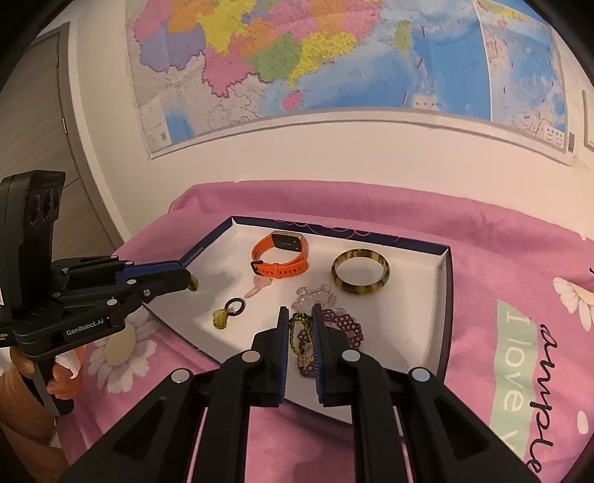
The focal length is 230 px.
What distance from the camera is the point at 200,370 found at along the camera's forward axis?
17.5cm

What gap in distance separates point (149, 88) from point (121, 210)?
0.870 meters

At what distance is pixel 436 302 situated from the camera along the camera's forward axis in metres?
0.186

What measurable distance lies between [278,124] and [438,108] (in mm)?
238

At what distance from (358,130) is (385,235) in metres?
0.155

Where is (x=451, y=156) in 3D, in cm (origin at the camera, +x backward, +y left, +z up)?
(-22.5, -19.9, 13.0)

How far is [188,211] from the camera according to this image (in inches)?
18.95

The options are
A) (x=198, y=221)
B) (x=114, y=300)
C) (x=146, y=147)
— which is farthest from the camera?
(x=146, y=147)

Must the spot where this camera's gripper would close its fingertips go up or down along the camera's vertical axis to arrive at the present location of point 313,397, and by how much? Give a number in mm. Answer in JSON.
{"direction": "down", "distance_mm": 68}

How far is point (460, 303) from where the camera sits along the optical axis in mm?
176

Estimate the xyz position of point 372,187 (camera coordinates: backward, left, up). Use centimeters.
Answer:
(-30.2, -10.6, 9.8)

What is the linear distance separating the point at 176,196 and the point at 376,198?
556 mm

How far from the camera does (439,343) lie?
14.4cm

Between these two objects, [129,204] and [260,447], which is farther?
[129,204]

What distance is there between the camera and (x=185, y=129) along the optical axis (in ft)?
1.337

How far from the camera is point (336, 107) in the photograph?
10.27 inches

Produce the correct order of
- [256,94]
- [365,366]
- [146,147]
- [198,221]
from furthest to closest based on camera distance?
1. [146,147]
2. [198,221]
3. [256,94]
4. [365,366]

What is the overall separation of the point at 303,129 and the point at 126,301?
0.315 meters

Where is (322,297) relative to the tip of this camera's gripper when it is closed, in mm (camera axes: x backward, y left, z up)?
(-83, -22, -2)

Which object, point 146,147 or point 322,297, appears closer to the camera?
point 322,297

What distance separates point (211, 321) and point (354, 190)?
0.838 feet

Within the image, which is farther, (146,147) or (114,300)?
(146,147)

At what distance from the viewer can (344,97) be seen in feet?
0.809

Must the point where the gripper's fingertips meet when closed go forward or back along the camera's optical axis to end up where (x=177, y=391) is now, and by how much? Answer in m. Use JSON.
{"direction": "back", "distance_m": 0.073}

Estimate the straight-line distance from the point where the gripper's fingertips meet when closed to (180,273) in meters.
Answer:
0.099

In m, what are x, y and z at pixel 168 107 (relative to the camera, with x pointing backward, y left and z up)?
(-0.385, 0.304, 0.350)

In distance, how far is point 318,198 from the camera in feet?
1.125
